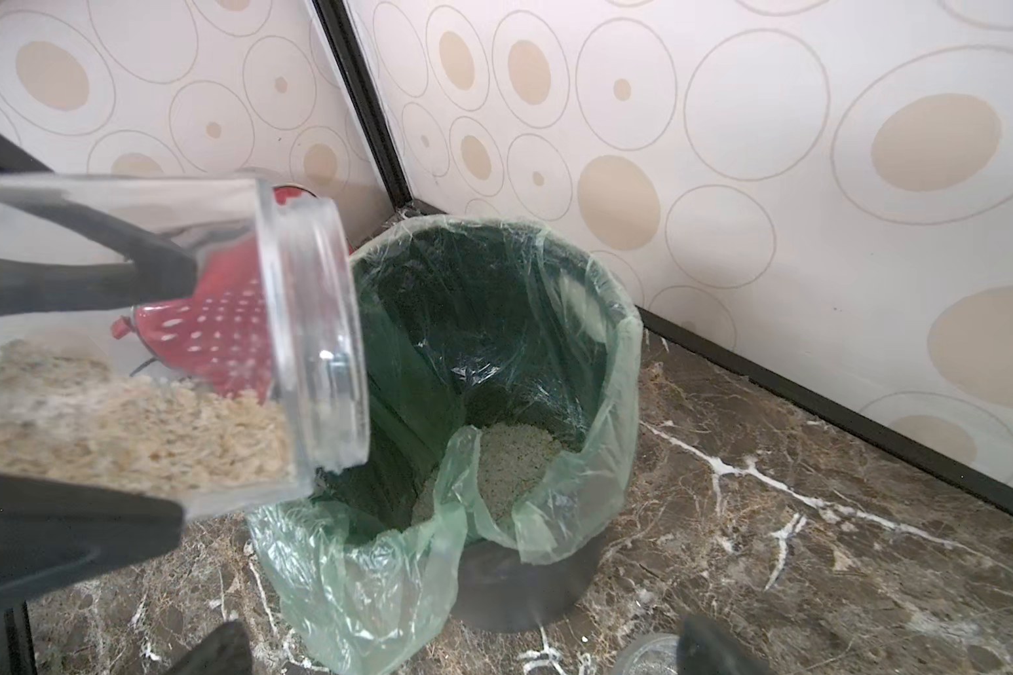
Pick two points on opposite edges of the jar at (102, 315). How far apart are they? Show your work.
Actual size ≈ 5.9 cm
Opposite edges: (102, 177), (102, 486)
Size in the image = 486 - 177 = 309 px
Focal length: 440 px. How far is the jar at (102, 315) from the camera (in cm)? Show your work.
Depth = focal length * actual size / size in the image = 440 * 5.9 / 309 = 8.4 cm
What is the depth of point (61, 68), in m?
0.471
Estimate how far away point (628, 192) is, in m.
0.468
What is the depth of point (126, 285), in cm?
8.7
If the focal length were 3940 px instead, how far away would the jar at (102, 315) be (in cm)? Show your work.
Depth = focal length * actual size / size in the image = 3940 * 5.9 / 309 = 75.2 cm
